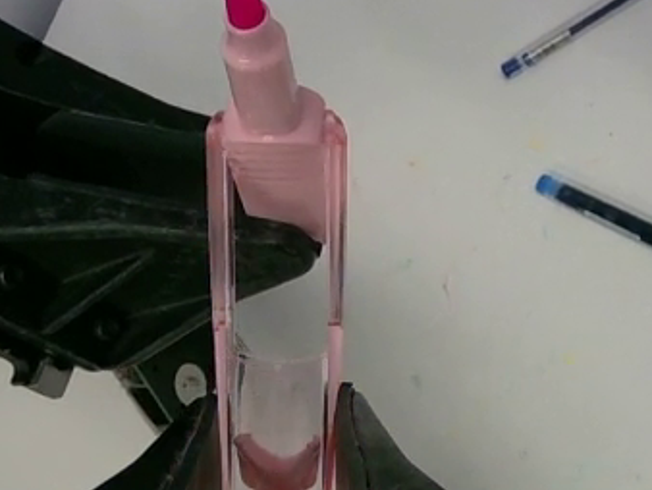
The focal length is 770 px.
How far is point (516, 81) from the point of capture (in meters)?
0.402

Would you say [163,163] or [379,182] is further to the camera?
[379,182]

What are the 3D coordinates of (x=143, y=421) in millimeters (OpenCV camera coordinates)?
(-136, 132, 556)

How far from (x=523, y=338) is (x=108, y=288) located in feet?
0.817

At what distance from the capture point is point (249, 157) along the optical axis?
13.5 centimetres

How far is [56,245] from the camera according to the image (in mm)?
187

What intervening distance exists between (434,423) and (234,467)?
0.932 ft

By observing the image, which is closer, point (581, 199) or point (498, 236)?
point (581, 199)

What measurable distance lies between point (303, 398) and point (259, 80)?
5.7 centimetres

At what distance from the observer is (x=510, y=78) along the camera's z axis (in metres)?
0.403

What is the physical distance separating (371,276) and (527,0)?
0.168 m

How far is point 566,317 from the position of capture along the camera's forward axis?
374 mm

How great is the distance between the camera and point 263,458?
14.2 centimetres

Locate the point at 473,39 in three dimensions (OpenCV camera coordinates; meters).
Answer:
(0.079, -0.109, 0.418)

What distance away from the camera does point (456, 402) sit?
40.5cm

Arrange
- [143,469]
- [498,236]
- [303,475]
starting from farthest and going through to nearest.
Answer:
[498,236], [303,475], [143,469]

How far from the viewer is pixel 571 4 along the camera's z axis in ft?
1.270

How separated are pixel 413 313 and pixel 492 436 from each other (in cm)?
8.0

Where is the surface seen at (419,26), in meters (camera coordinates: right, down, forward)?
(0.052, -0.122, 0.439)

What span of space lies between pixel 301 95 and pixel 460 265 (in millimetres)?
293

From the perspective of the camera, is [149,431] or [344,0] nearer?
[344,0]

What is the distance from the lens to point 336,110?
47.0 centimetres

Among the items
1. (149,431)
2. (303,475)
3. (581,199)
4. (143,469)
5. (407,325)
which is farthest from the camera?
(149,431)
